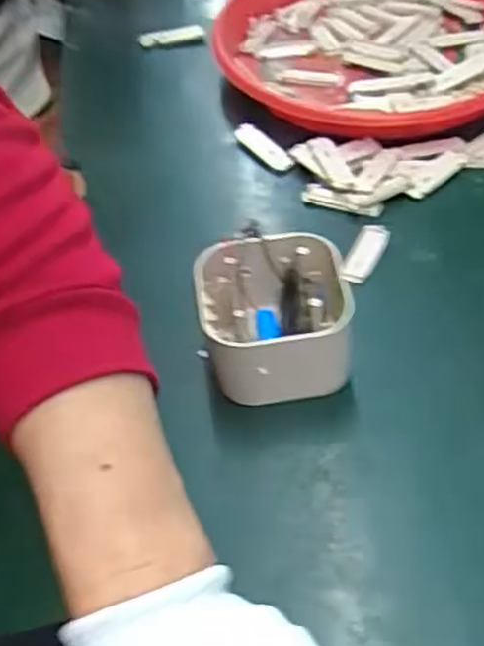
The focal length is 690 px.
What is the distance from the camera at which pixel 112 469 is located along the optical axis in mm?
254

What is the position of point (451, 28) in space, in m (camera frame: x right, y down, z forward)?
(0.206, -0.270, 0.724)

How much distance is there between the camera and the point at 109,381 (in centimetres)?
27.3

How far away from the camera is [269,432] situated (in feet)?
1.446

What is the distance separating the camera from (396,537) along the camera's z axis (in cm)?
36.8

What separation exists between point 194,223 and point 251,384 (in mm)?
194

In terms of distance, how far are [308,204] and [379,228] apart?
2.50 inches

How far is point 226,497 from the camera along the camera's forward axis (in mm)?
402

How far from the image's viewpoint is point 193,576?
24.2 cm

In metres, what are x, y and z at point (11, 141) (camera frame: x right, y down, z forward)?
(-0.085, -0.064, 0.310)

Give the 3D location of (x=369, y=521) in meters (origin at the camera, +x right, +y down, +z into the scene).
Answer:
(0.073, 0.113, 0.378)

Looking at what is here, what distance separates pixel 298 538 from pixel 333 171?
0.323 m

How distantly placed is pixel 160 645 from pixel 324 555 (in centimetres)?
16.5

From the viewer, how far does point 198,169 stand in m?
0.619

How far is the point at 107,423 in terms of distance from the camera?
0.862 feet

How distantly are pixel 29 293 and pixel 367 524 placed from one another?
21.4 centimetres

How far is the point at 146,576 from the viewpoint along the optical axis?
0.237 m
